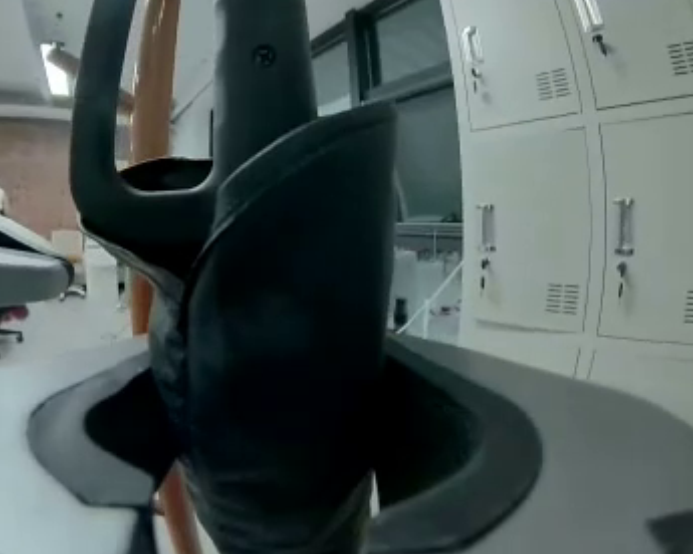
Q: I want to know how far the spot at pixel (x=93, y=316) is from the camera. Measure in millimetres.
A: The camera sees the spot at pixel (x=93, y=316) at a depth of 2882 millimetres.
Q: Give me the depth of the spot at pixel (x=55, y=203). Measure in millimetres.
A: The spot at pixel (x=55, y=203) has a depth from the camera of 2856 millimetres.
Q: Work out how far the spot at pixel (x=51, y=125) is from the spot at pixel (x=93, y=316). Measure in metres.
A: The segment joining the spot at pixel (x=51, y=125) and the spot at pixel (x=93, y=316) has a length of 2.722 metres.
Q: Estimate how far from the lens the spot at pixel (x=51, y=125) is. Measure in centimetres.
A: The depth of the spot at pixel (x=51, y=125) is 250.2 centimetres.
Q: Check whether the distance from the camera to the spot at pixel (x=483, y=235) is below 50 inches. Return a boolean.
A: True
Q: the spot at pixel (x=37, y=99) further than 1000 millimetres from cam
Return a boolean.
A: True
